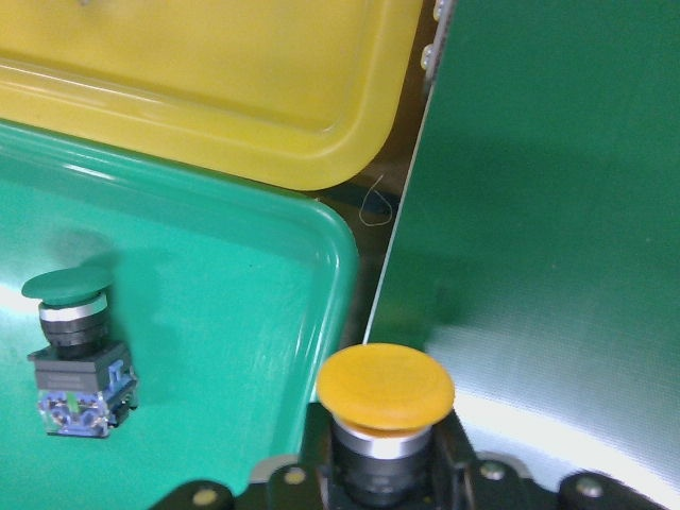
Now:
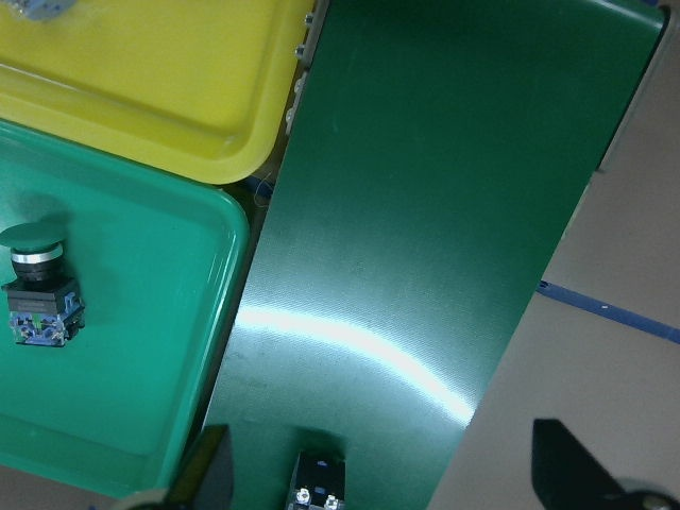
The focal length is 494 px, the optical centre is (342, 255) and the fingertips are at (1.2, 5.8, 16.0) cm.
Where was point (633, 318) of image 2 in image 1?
out of view
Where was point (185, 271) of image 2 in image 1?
[267, 326]
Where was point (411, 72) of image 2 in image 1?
out of view
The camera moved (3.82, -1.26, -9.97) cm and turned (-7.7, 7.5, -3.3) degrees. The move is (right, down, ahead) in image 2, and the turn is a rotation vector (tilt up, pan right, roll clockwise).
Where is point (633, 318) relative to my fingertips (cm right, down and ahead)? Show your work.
Match in image 1: out of view, so can't triangulate
Depth ≈ 34.7 cm
Right of the camera = (x - centre x) · depth / focal length = (633 - 342) · 34.7 / 494 = 20.4 cm
Down from the camera = (y - centre y) · depth / focal length = (318 - 255) · 34.7 / 494 = 4.4 cm
From the fingertips = (right, down, depth) - fingertips = (20.4, 4.4, 34.7) - (1.2, 5.8, 16.0) = (19.2, -1.4, 18.7) cm
Would closing now pinch that exact spot? no
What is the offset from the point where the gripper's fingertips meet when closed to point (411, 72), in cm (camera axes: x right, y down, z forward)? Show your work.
Match in image 1: out of view, so can't triangulate
Depth ≈ 23.3 cm
Right of the camera = (x - centre x) · depth / focal length = (411 - 342) · 23.3 / 494 = 3.3 cm
Down from the camera = (y - centre y) · depth / focal length = (72 - 255) · 23.3 / 494 = -8.6 cm
From the fingertips = (right, down, depth) - fingertips = (3.3, -8.6, 23.3) - (1.2, 5.8, 16.0) = (2.1, -14.4, 7.3) cm
Would closing now pinch that exact spot? no
